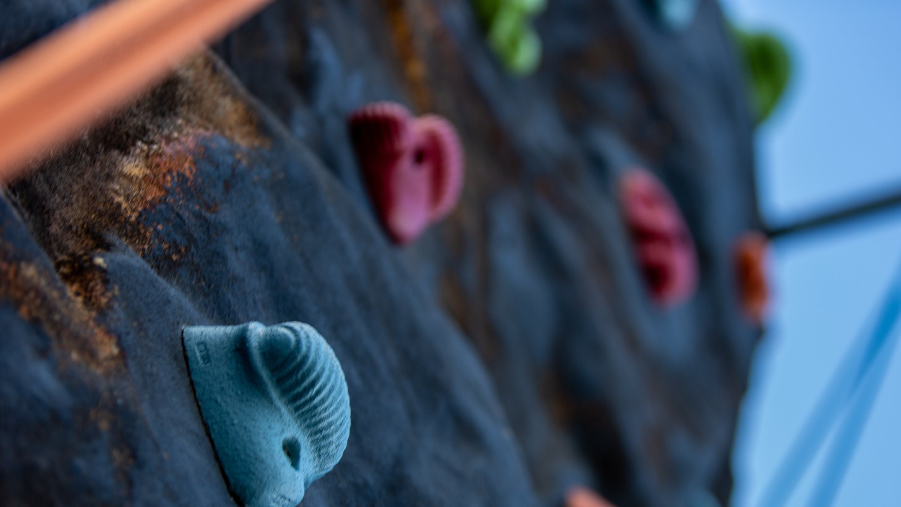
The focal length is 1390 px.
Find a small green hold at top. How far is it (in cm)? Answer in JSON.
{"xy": [764, 69], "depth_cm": 231.2}
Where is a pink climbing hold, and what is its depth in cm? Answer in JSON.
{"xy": [408, 167], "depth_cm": 126.1}
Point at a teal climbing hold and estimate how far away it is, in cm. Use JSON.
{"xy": [270, 408], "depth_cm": 97.2}
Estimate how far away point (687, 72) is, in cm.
206.1
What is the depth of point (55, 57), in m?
0.812
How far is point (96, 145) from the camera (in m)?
0.990
